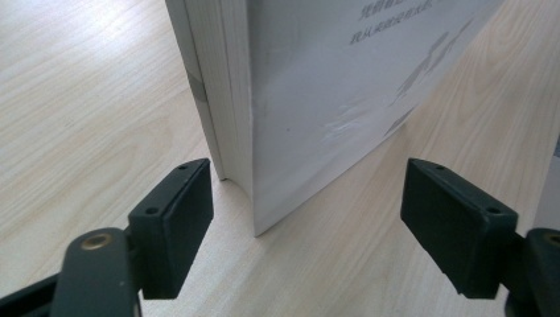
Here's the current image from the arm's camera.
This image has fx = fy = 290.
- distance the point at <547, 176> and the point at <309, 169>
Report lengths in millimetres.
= 201
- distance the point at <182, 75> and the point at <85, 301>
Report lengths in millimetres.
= 208
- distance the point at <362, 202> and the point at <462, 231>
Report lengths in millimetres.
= 122
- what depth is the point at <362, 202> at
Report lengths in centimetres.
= 19.3
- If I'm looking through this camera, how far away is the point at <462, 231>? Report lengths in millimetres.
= 72
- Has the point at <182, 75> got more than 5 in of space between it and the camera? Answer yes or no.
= Yes.
